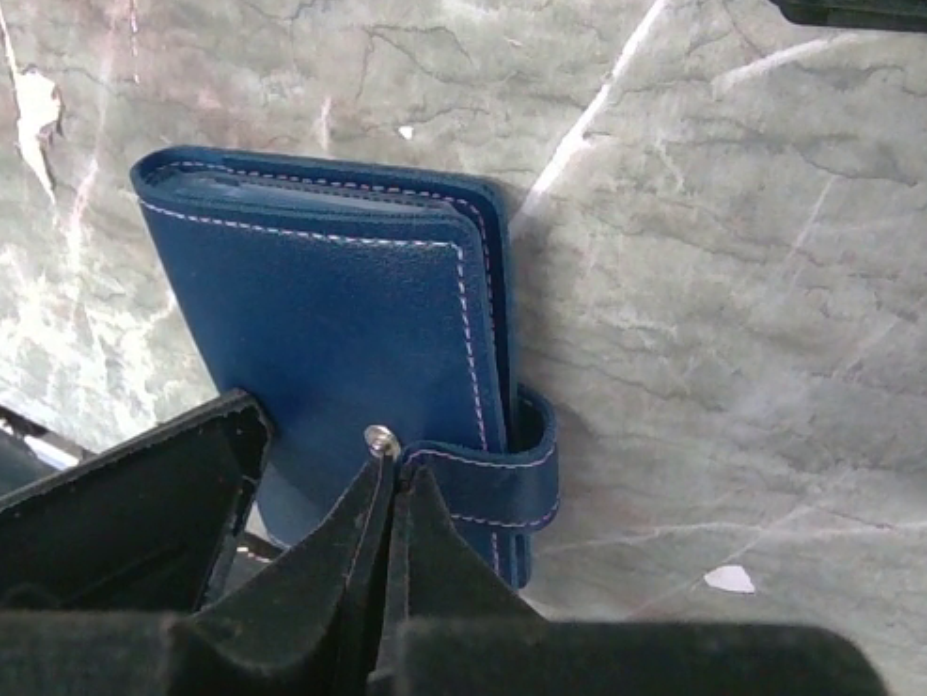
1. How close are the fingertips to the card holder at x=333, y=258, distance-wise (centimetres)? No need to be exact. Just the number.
4
